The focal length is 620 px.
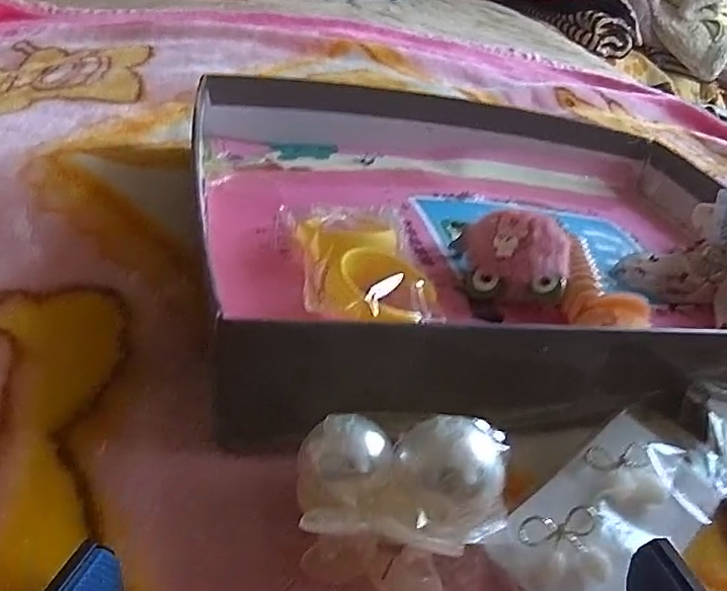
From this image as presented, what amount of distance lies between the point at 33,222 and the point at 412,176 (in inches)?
7.35

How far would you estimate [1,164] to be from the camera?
0.272 meters

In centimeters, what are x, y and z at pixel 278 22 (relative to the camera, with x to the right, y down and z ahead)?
(-9.3, -30.5, 64.3)

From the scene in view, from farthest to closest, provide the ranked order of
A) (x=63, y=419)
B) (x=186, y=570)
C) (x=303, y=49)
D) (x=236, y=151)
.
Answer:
(x=303, y=49) → (x=236, y=151) → (x=63, y=419) → (x=186, y=570)

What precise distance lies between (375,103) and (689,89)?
1638mm

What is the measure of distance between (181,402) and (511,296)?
124 mm

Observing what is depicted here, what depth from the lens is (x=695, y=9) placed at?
1.480 metres

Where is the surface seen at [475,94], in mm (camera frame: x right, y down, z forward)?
(98, -181, 533)

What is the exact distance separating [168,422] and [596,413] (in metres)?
0.124

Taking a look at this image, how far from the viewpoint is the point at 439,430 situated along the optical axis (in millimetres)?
128

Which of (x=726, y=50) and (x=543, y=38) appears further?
(x=726, y=50)

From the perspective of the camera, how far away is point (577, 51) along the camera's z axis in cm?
106.0

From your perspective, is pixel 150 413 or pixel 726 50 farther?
pixel 726 50

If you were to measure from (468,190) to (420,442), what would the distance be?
0.218 metres

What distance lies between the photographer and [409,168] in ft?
1.098

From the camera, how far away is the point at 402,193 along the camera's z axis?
0.980ft

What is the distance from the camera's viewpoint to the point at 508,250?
0.219 metres

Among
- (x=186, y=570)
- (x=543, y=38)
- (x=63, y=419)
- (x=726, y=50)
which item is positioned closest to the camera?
(x=186, y=570)

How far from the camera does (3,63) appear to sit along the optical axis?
1.458 feet

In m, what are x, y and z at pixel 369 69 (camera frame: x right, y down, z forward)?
(0.005, -0.202, 0.530)

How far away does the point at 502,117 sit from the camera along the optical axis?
1.205ft

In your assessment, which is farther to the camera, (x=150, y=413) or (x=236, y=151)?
(x=236, y=151)

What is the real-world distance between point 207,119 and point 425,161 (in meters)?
0.123
